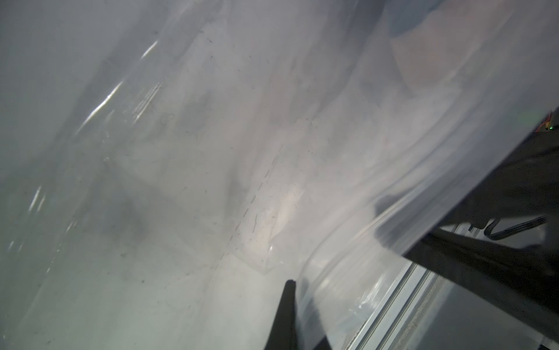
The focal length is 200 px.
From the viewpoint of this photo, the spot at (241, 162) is 13.9 cm away.
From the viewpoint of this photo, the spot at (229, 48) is 12.6 cm away.
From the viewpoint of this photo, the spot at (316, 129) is 15.7 cm away.
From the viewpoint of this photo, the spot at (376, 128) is 17.8 cm away.
